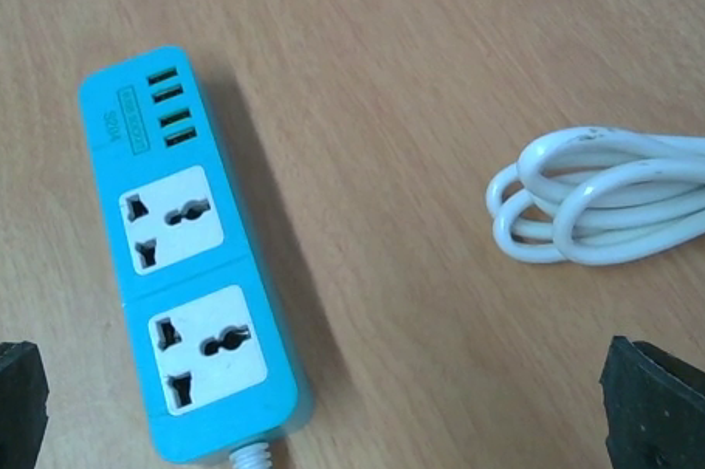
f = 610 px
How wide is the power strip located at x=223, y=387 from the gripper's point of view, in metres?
About 0.049 metres.

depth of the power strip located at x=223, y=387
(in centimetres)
Estimated at 19.3 centimetres.

